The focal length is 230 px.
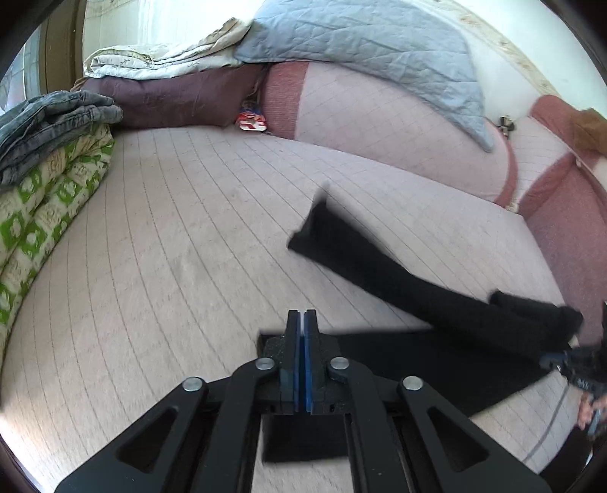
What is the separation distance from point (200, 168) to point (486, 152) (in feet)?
2.24

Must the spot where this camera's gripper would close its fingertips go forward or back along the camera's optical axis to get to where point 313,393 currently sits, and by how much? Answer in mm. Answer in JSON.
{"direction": "back", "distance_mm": 63}

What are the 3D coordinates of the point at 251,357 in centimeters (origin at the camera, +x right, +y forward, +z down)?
(-4.2, 17.6, 8.5)

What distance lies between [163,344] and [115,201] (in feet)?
0.76

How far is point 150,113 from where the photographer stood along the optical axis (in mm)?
342

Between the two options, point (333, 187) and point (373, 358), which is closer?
point (373, 358)

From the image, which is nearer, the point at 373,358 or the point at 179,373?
the point at 179,373

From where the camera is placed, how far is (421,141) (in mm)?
454

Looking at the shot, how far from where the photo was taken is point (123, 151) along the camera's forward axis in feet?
1.07

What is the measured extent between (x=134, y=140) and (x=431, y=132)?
660mm

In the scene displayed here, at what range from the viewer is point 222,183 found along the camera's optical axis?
1.023 ft

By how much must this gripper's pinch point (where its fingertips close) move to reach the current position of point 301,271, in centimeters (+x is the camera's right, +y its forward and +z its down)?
(-0.1, 11.2, -1.8)

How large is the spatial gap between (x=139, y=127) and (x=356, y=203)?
48.8cm

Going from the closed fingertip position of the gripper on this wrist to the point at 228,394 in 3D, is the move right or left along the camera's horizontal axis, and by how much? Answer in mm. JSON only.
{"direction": "left", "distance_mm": 22}

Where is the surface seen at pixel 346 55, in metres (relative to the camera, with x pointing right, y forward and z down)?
(0.093, 0.353, -0.420)

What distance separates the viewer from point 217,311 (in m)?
0.20

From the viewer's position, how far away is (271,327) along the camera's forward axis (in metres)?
0.20

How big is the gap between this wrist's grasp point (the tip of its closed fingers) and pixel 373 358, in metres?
0.11

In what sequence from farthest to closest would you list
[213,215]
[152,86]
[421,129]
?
1. [421,129]
2. [152,86]
3. [213,215]

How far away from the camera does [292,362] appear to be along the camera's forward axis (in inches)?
3.21

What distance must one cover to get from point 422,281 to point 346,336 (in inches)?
4.51

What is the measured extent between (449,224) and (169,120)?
58.8cm

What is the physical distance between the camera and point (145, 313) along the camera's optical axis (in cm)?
17.5

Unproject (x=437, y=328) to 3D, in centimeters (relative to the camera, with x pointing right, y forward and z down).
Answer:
(15.3, 22.2, 8.3)

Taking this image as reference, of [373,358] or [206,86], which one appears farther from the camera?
[206,86]

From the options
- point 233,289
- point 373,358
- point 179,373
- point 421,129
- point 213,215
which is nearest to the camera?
point 179,373

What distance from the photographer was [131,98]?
0.981 feet
